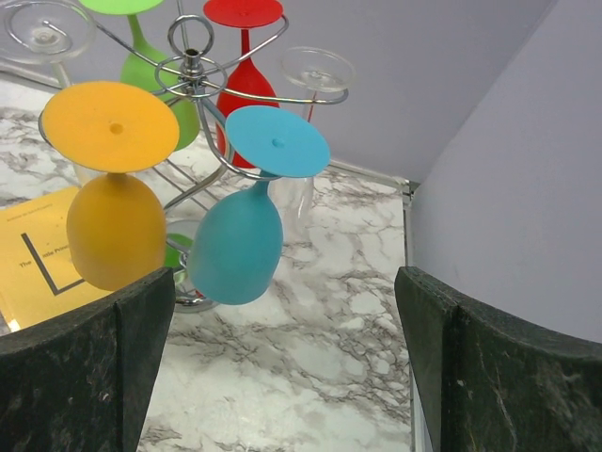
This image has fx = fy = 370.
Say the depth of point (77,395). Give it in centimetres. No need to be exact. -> Approximately 8 centimetres.
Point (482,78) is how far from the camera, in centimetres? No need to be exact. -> Somewhere near 60 centimetres.
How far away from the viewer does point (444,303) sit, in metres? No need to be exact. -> Somewhere near 0.10 metres.
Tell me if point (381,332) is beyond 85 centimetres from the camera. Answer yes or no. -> No.
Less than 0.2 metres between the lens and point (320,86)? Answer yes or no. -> No.
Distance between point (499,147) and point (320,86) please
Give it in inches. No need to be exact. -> About 14 inches.
